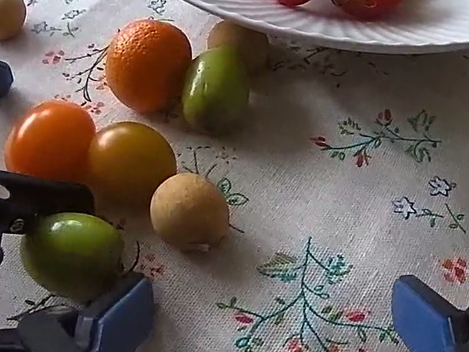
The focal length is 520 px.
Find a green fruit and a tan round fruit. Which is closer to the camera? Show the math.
Green fruit: pixel (216, 82), depth ≈ 18.6 cm
Tan round fruit: pixel (189, 212), depth ≈ 15.4 cm
Compare the depths: 15.4 < 18.6
Answer: tan round fruit
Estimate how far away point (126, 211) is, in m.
0.173
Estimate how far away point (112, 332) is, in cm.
9.5
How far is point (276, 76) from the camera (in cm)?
22.1
